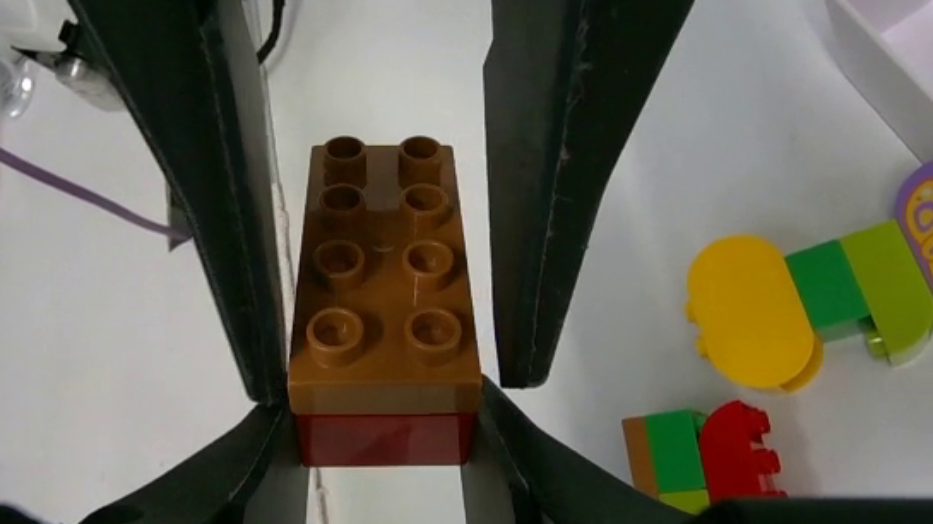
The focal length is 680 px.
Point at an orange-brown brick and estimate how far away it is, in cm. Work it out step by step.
Position in the image: (382, 345)
Edges: (298, 275), (466, 275)
Apparent size = 466 - 298 = 168 px
Real size: about 3.1 cm
Depth = focal length * real size / apparent size = 680 * 3.1 / 168 = 12.5 cm
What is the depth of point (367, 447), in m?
0.125
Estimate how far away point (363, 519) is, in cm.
39.3
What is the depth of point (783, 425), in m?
0.276
